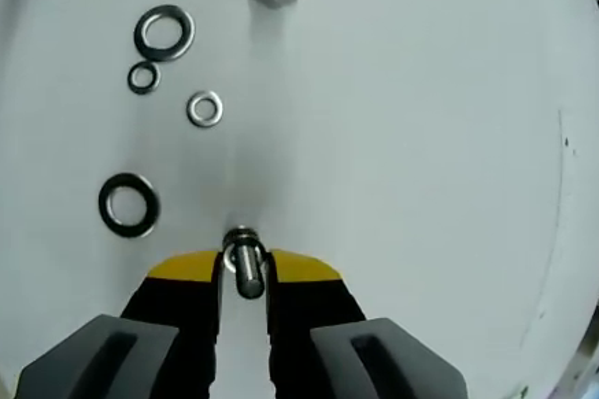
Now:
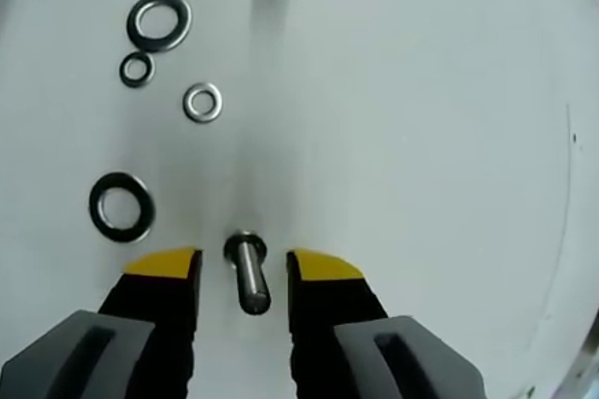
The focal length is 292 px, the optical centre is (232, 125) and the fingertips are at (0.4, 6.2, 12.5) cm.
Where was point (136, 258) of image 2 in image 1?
[158, 261]
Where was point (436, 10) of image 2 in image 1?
[429, 19]
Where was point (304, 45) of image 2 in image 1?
[300, 56]
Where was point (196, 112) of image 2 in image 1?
[198, 117]
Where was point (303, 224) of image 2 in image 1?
[298, 224]
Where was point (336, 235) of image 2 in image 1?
[329, 235]
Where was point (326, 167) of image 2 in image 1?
[319, 171]
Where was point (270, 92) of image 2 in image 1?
[268, 100]
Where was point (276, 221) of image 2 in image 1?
[272, 220]
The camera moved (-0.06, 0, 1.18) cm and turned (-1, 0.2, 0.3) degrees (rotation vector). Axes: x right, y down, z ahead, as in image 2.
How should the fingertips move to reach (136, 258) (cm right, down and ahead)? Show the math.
In image 1: (158, 261)
Lens distortion: too large to triangulate
Depth by eye ≈ 13.2 cm
Right of the camera ≈ -4.9 cm
Down from the camera ≈ 6.8 cm
Offset = (right, down, depth) - fingertips = (-4.9, 6.8, 13.2) - (0.4, 6.2, 12.5) = (-5.3, 0.6, 0.7) cm
Is that point where the fingertips would close? no
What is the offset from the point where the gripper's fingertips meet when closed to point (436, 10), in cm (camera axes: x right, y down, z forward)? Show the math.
In image 1: (429, 19)
Lens distortion: too large to triangulate
Depth by eye ≈ 15.1 cm
Right of the camera ≈ 13.9 cm
Down from the camera ≈ -7.8 cm
Offset = (right, down, depth) - fingertips = (13.9, -7.8, 15.1) - (0.4, 6.2, 12.5) = (13.5, -14.0, 2.6) cm
Is that point where the fingertips would close? no
